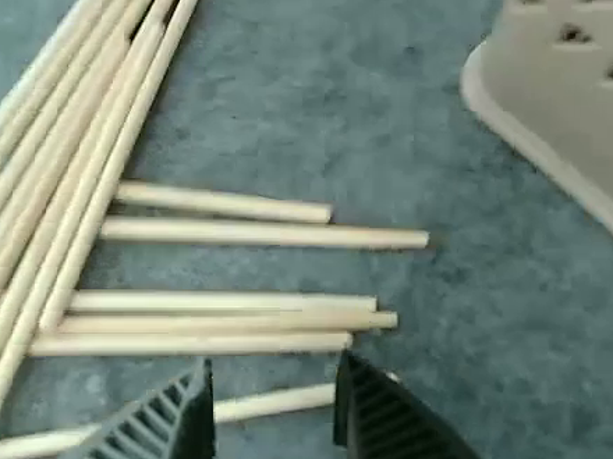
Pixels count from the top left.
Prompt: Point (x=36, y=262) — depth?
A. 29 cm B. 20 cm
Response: B.

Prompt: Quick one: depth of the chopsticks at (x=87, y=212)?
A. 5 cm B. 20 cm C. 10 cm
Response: B.

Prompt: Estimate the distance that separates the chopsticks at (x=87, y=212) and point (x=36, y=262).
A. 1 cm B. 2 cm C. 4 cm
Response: B.

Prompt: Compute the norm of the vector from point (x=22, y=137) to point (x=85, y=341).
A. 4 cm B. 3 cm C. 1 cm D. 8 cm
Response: D.

